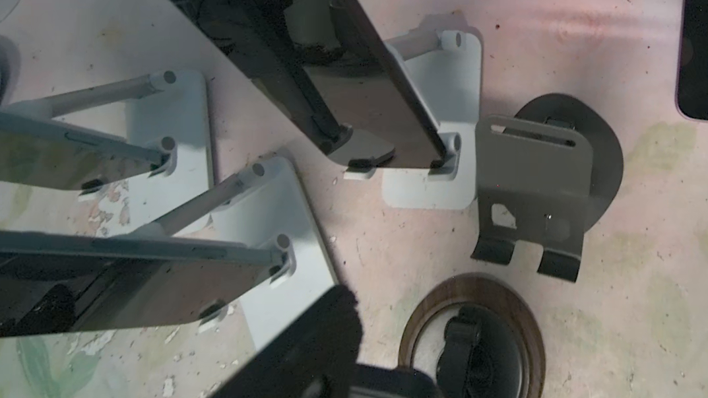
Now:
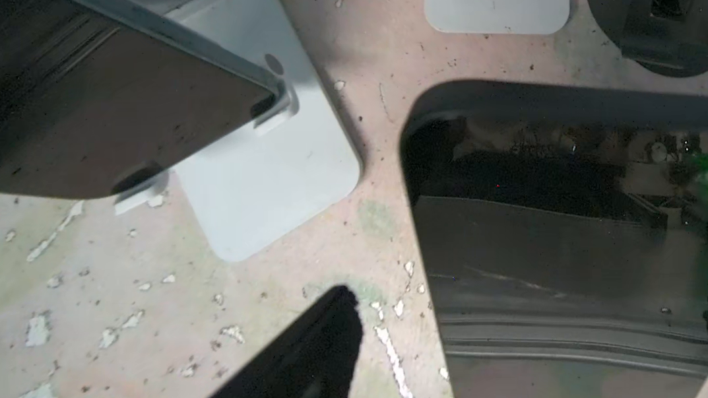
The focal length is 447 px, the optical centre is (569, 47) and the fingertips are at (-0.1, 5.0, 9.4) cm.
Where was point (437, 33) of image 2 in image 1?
[389, 207]
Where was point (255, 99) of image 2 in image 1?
[267, 268]
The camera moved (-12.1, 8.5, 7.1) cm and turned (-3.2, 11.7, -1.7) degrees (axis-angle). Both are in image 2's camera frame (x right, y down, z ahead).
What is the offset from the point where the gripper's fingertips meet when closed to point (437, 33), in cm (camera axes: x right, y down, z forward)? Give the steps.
Same point in image 1: (389, 207)
Lens distortion: small
Corrected for the turn = (389, 207) rotated by (3.2, -11.7, 1.7) degrees = (272, 188)
Disparity in x = 272 − 437 = -165 px
Pixels from centre = 272 − 569 = -297 px
Depth = (focal length × move right − pixels from centre × move ahead) / disparity = (447 × (-12.1) − (-297) × 7.1) / (-165) = (-5408.7 − (-2108.7)) / (-165) = -3300 / (-165) = 20.0 cm
Right of the camera = (x − centre x) × depth / focal length = (437 − 569) × 20.0 / 447 = -5.9 cm
Down from the camera = (y − centre y) × depth / focal length = (33 − 47) × 20.0 / 447 = -0.6 cm
From the fingertips = (right, down, depth) − fingertips = (-5.9, -0.6, 20.0) − (-0.1, 5.0, 9.4) = (-5.8, -5.6, 10.6) cm
Is that point where the fingertips would close? no
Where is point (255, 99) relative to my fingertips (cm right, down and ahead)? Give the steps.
Same point in image 1: (267, 268)
Lens distortion: small, but non-square pixels can throw off triangulation
Estimated depth ≈ 15.7 cm
Right of the camera = (x − centre x) × depth / focal length = (255 − 569) × 15.7 / 447 = -11.0 cm
Down from the camera = (y − centre y) × depth / focal length = (99 − 47) × 15.7 / 447 = 1.8 cm
From the fingertips = (right, down, depth) − fingertips = (-11.0, 1.8, 15.7) − (-0.1, 5.0, 9.4) = (-10.9, -3.2, 6.3) cm
Is that point where the fingertips would close? no
